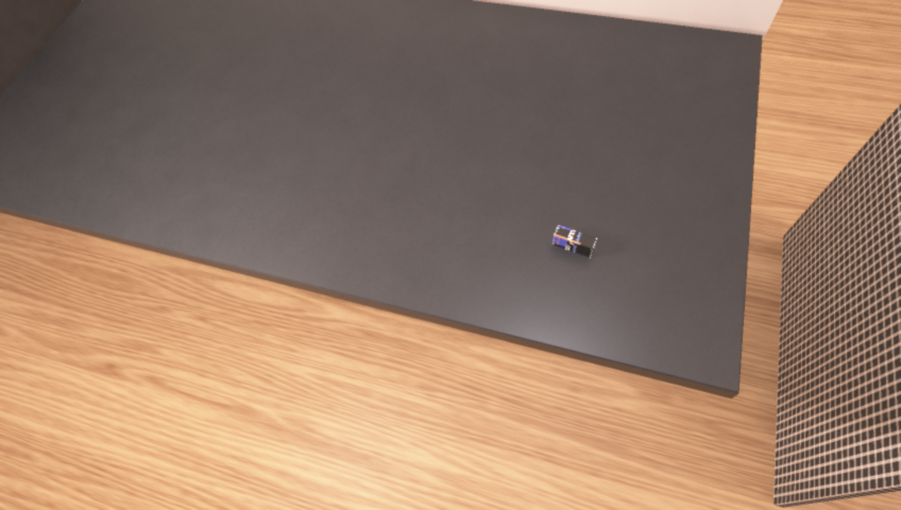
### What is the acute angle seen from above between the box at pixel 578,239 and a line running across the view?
~26°

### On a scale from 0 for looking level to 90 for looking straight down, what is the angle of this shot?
~62°

